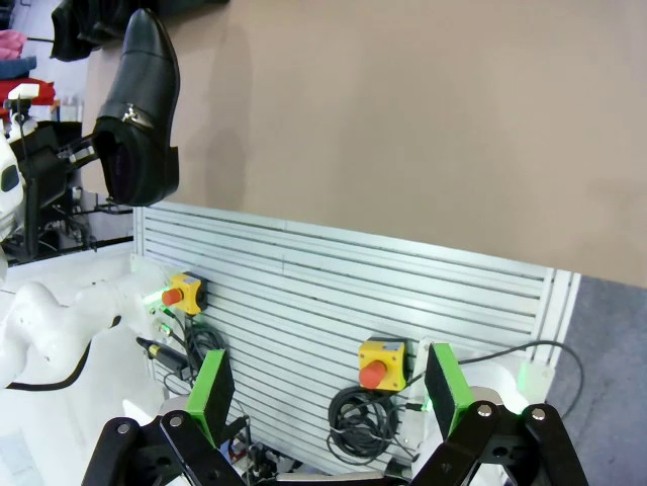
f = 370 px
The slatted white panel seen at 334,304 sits 686 mm from the camera.
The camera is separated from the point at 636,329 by 957 mm.
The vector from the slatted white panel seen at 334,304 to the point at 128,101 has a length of 490 mm.
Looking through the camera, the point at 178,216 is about 857 mm away.
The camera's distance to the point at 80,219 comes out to 2664 mm.
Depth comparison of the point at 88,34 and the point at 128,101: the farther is the point at 88,34.
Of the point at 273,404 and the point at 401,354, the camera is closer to the point at 401,354.
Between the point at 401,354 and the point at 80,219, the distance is 3073 mm.
